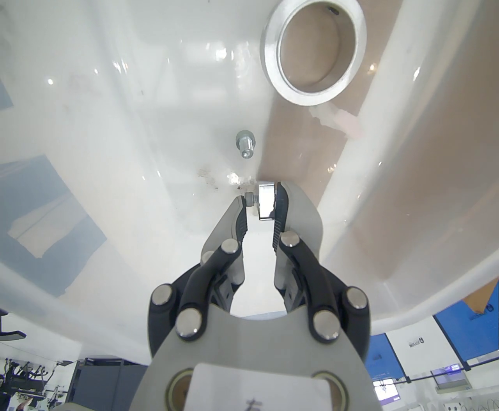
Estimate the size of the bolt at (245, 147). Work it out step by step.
True span: about 1.9 cm
Opposite edges: (245, 130), (245, 158)
Span in pixels = 158 - 130 = 28 px
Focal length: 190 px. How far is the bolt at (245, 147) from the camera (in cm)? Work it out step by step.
Distance from the camera = focal length * true span / span in pixels = 190 * 1.9 / 28 = 12.9 cm
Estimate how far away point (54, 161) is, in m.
0.112
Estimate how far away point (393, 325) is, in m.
0.135
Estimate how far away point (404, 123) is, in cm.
13.2
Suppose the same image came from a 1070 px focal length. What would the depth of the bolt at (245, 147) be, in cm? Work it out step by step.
Distance from the camera = focal length * true span / span in pixels = 1070 * 1.9 / 28 = 72.6 cm
